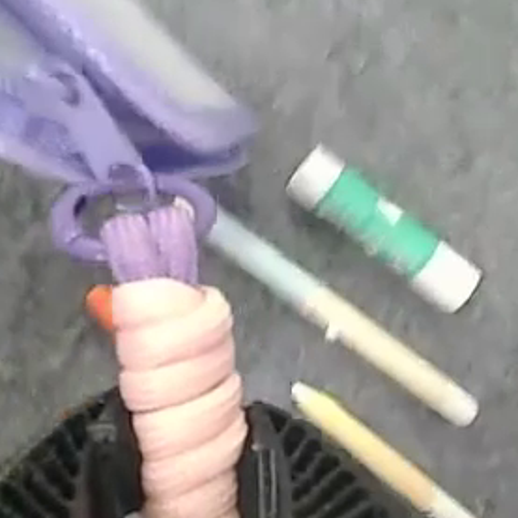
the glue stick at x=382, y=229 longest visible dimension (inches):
3.4
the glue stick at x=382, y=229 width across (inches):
0.8
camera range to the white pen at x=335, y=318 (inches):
13.1
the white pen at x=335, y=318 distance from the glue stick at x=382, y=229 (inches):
1.6
